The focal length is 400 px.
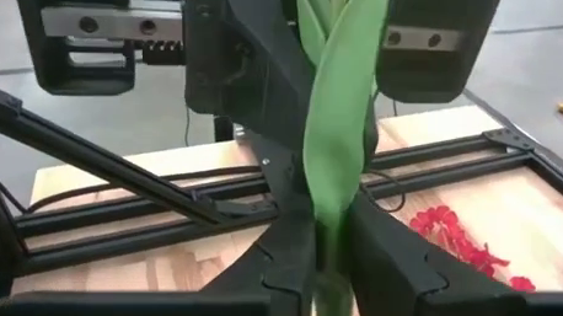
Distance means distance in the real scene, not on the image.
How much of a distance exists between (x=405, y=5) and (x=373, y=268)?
0.12m

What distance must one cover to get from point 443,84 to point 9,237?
1.401 feet

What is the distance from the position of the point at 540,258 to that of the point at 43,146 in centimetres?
56.4

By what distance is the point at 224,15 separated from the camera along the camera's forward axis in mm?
130

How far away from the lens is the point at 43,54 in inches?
5.58

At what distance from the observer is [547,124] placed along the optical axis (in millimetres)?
2359

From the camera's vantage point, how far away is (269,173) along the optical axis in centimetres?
54.7

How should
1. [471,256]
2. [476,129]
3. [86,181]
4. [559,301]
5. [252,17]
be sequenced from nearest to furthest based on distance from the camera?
[559,301], [252,17], [471,256], [86,181], [476,129]

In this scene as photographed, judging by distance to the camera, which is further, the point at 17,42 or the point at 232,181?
the point at 17,42

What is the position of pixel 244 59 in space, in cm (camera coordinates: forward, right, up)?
(14.0, -1.3, 3.5)

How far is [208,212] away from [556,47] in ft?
12.64

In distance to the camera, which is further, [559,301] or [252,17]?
[252,17]

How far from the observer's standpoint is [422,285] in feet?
0.20

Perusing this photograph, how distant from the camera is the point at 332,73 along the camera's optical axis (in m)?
0.09

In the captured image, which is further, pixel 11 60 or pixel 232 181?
pixel 11 60

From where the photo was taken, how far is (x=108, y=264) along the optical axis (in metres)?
0.45

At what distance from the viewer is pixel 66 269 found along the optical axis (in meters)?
0.44

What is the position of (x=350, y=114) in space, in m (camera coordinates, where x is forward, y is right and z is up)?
(0.093, 0.016, 0.010)

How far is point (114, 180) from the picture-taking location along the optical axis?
39.6 cm

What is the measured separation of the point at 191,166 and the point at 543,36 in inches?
156.44

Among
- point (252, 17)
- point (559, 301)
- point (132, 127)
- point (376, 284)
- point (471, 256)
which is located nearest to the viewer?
point (559, 301)

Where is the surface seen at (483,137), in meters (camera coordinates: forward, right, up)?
(0.655, 0.338, 0.035)

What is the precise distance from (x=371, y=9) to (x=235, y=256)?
0.41 meters
